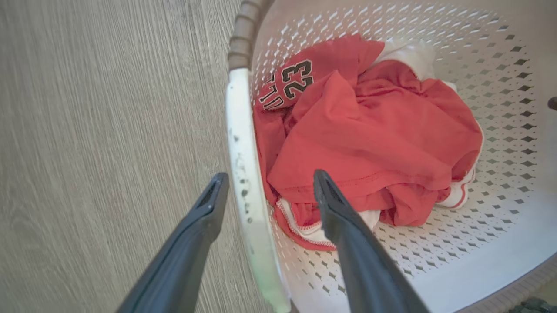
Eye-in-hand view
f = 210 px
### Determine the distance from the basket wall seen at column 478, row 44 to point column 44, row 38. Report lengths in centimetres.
about 46.0 cm

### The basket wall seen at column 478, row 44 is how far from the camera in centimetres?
about 20.3 cm

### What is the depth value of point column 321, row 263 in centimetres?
about 19.2 cm

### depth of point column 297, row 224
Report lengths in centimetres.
about 20.8 cm

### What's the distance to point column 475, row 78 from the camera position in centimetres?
about 22.1 cm

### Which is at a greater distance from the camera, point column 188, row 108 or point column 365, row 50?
point column 188, row 108

